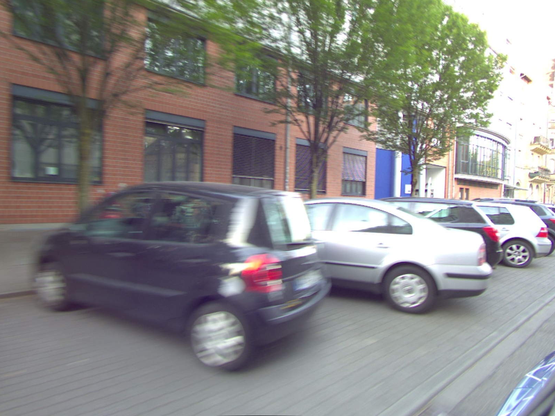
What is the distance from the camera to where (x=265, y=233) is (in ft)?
9.99

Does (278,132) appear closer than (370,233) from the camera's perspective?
No

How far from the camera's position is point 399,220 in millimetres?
4964

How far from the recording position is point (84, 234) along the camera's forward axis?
3.64m

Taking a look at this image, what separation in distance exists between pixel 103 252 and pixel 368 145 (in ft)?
61.0

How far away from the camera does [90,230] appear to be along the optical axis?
373 centimetres

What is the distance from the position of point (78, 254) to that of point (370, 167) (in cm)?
1860

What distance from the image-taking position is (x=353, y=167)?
19.4 metres

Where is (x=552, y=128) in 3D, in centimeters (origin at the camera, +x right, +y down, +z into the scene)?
(3887, -1087, 5076)

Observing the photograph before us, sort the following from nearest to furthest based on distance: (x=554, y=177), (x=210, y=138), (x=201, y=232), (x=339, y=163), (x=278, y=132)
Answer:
(x=201, y=232), (x=210, y=138), (x=278, y=132), (x=339, y=163), (x=554, y=177)

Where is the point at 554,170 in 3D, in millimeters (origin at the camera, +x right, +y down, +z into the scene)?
(39560, -5177, 51219)

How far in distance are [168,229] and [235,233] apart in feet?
2.84

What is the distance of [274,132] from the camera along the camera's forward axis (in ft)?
49.9

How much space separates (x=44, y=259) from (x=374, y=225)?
4359 mm

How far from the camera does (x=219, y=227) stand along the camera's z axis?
303 cm

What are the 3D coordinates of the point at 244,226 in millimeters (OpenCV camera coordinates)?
(-289, 153, 2934)

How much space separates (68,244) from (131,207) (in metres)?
1.03

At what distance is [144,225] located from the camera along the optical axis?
345 cm

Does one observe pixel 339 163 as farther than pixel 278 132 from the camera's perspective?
Yes

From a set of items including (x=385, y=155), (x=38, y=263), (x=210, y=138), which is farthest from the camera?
(x=385, y=155)

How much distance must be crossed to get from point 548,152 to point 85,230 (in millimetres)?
61332

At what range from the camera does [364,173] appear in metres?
20.2

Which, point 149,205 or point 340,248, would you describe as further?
point 340,248
